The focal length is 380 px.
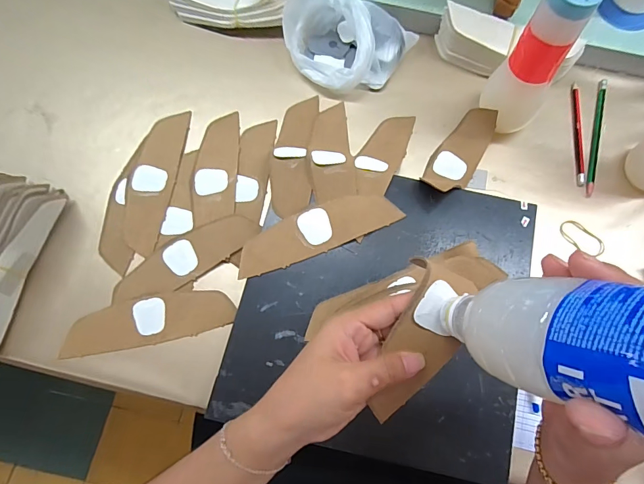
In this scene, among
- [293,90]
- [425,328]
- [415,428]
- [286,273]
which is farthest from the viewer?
[293,90]

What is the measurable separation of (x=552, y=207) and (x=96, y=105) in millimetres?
584

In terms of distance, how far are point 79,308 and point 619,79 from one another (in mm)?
723

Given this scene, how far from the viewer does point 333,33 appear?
0.522 meters

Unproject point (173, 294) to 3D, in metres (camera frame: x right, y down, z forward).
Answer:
(-0.164, 0.061, 0.436)

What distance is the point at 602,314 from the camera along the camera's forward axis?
14.0cm

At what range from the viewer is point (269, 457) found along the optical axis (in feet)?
0.823

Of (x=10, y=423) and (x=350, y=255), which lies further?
(x=10, y=423)

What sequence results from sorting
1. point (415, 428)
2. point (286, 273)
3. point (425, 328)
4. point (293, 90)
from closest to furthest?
1. point (425, 328)
2. point (415, 428)
3. point (286, 273)
4. point (293, 90)

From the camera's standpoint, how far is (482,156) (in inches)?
18.22

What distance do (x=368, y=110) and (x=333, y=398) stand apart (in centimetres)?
38.7

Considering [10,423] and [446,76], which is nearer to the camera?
[446,76]

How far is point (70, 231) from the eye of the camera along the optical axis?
47.4 centimetres

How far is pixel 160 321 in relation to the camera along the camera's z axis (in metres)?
0.428

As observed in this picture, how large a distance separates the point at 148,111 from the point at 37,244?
0.668 ft

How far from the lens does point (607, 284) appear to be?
0.152 m

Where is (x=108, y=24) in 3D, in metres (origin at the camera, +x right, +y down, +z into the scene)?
(-0.288, -0.295, 0.569)

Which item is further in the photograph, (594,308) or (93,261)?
(93,261)

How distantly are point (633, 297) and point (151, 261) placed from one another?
44.4 centimetres

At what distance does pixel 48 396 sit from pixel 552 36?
147.7 cm

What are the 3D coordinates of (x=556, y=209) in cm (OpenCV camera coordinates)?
(28.6, -3.9, 43.4)

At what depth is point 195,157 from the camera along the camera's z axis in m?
0.489

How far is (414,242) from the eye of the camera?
0.412 m
